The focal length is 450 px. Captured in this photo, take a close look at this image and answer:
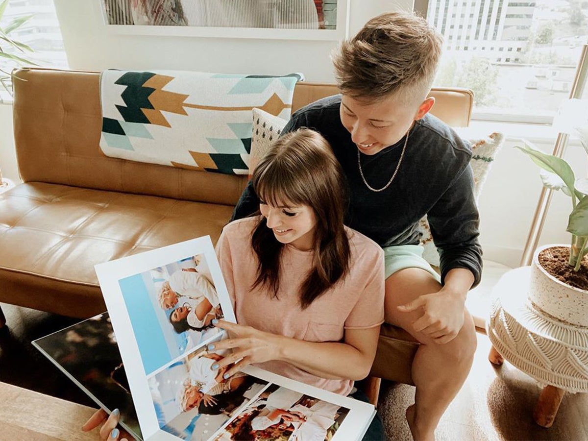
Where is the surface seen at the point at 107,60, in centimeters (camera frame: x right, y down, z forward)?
(-91, -78, 221)

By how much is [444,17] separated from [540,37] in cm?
39

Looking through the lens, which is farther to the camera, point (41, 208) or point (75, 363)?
point (41, 208)

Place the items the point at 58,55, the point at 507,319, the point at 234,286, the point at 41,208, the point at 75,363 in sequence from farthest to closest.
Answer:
the point at 58,55
the point at 41,208
the point at 507,319
the point at 234,286
the point at 75,363

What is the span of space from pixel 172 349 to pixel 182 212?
3.19 ft

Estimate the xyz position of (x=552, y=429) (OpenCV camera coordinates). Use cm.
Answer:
(78, 63, 137)

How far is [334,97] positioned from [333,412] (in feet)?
2.51

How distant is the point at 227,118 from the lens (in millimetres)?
1635

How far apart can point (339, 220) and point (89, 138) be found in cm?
139

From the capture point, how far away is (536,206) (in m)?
1.90

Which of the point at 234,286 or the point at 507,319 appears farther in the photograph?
the point at 507,319

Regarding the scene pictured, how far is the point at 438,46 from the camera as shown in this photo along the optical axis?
898mm

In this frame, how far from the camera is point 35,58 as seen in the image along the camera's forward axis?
2525 millimetres

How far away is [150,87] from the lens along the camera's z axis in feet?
5.71

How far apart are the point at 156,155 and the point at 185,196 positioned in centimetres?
20

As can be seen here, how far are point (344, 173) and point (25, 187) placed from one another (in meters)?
1.57

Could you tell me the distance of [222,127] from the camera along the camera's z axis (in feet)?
5.39

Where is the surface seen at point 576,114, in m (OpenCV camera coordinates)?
(0.78, -0.29, 1.25)

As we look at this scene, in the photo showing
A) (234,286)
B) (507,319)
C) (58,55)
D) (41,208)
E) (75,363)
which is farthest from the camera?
(58,55)

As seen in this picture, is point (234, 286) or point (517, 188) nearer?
point (234, 286)

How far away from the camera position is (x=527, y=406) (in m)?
1.45

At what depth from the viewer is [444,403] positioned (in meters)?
1.09

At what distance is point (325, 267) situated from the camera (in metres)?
0.95
